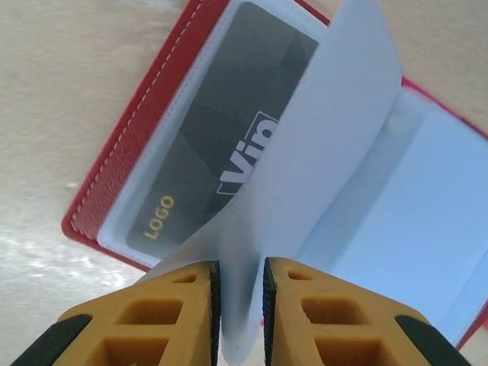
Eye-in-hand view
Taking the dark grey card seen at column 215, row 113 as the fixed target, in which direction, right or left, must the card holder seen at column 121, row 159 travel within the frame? Right.
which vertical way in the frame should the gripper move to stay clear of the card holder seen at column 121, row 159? Down.
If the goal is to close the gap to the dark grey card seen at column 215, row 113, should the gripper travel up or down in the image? Up.
